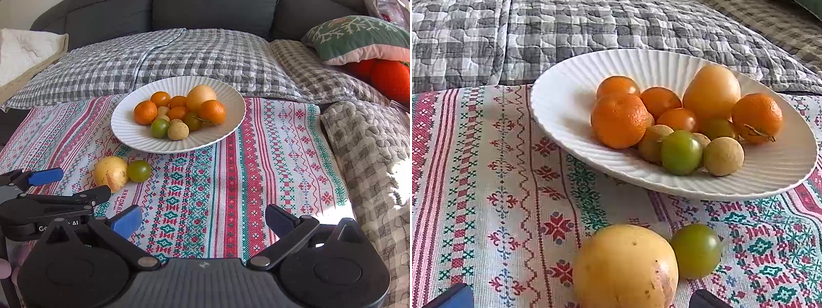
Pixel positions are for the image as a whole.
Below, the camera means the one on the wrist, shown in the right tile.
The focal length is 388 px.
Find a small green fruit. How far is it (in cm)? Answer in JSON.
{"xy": [696, 251], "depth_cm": 18.6}
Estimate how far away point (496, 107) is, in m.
0.296
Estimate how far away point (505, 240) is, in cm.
20.5
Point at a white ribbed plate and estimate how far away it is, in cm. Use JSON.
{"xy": [561, 95], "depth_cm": 27.8}
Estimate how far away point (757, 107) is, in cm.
24.7
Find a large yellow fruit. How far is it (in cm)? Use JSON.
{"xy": [625, 273], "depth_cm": 16.2}
